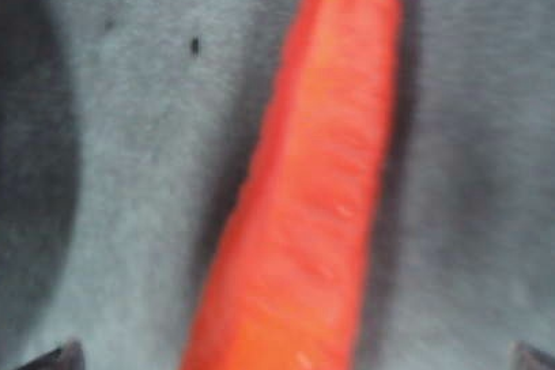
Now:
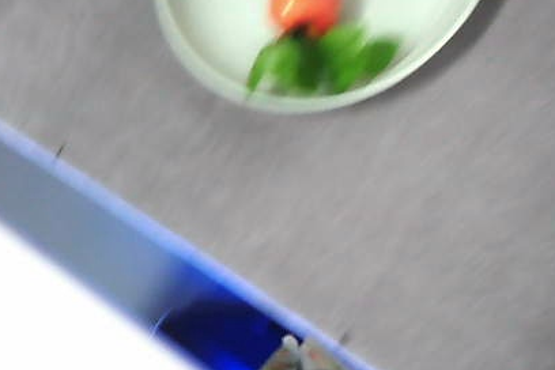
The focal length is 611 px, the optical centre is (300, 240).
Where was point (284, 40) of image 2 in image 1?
out of view
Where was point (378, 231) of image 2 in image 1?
out of view
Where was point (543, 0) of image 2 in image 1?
[162, 165]
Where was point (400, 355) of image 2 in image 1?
out of view
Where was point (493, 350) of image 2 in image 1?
out of view
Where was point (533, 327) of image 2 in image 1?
out of view
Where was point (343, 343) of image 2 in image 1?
out of view
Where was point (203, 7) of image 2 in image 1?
out of view
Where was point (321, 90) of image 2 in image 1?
out of view
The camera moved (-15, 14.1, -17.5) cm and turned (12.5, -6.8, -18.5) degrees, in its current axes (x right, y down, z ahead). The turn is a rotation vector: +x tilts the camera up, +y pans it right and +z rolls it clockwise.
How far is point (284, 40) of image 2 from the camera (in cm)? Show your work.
Same point in image 1: out of view, so can't triangulate
Estimated depth: about 33.2 cm
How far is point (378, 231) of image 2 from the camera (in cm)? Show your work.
Same point in image 1: out of view, so can't triangulate
Estimated depth: about 33.9 cm
